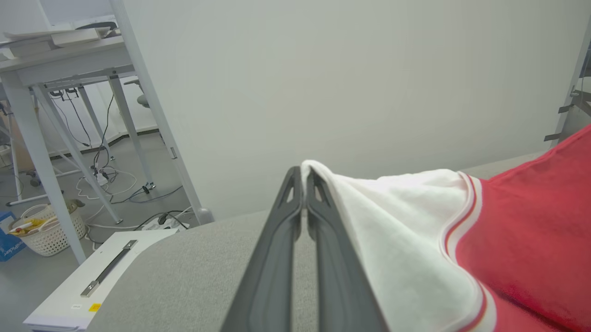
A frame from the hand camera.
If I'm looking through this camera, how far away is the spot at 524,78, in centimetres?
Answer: 60.2
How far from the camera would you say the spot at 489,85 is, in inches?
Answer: 23.8
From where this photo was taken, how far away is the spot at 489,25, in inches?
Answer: 21.3
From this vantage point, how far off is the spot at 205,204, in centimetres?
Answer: 71.1
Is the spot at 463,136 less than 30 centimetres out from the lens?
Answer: no
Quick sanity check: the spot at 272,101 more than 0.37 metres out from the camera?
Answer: yes
